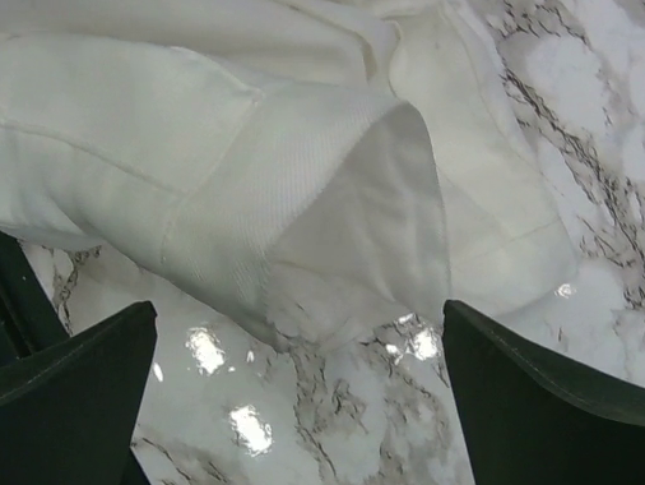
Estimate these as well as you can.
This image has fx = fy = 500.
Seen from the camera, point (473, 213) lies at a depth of 28.1 cm.
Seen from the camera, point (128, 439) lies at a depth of 12.6 cm.
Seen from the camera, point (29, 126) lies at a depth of 15.2 cm.
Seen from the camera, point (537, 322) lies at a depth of 30.2 cm.
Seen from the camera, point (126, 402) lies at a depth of 12.5 cm.
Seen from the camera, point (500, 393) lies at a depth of 10.2 cm.
